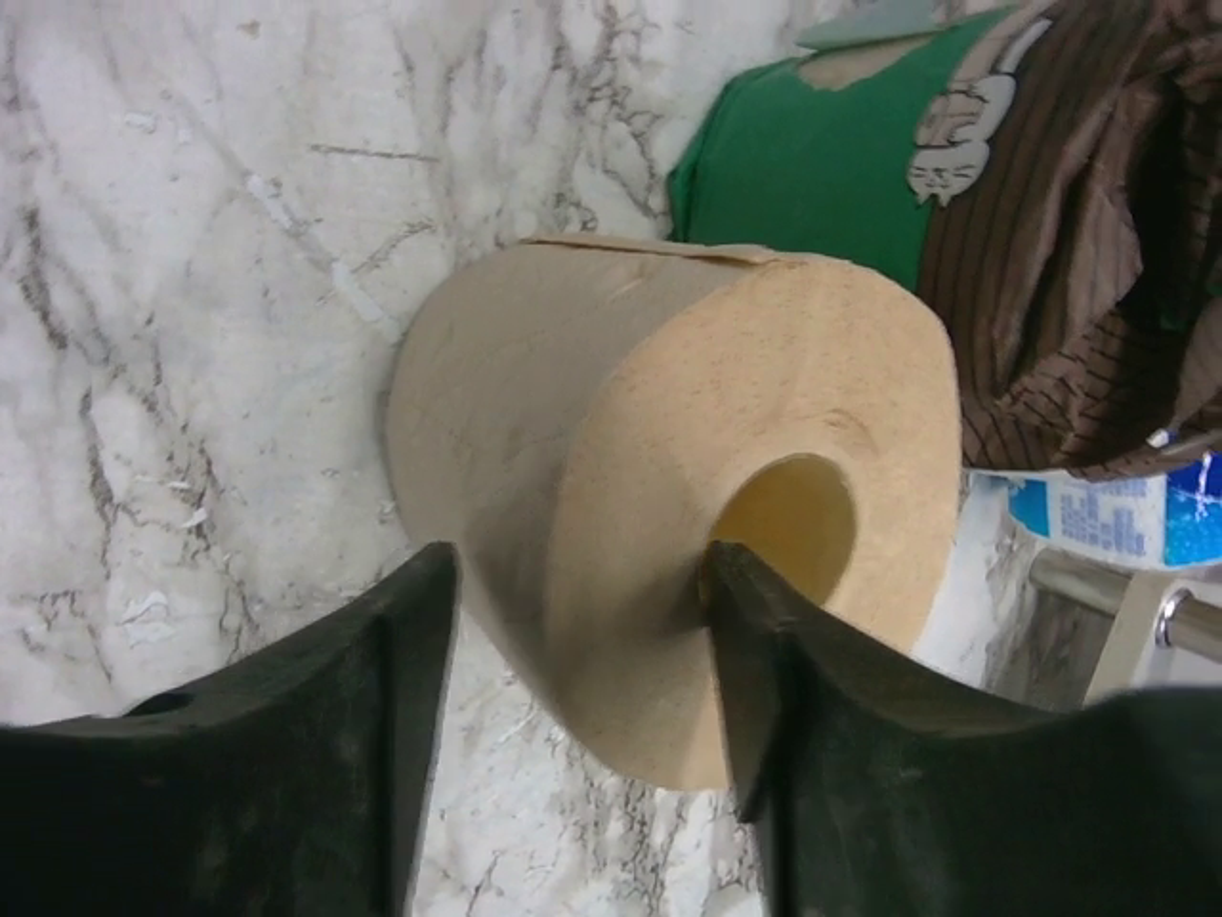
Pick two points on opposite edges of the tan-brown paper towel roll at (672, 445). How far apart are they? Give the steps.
Real size ≈ 10.4 cm
Endpoints: (649, 782), (687, 246)
Size in pixels = √((687 − 649)² + (782 − 246)²) = 537 px
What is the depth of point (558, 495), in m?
0.123
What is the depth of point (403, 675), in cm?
10.9
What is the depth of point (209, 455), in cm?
19.1
